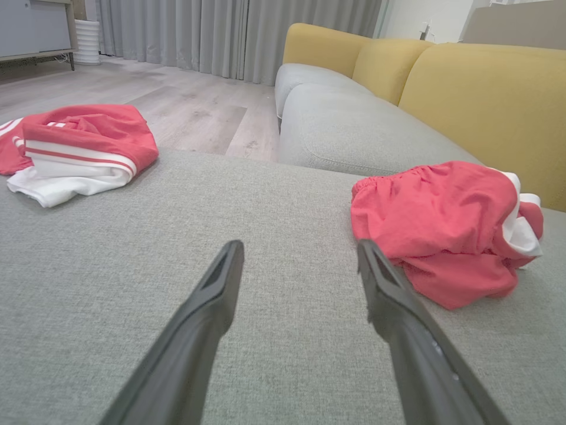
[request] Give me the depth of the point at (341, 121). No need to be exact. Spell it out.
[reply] Eighty-two centimetres.
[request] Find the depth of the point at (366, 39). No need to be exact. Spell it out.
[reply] Two hundred fifty-four centimetres.
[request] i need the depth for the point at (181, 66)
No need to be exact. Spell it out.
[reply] Three hundred forty-five centimetres.
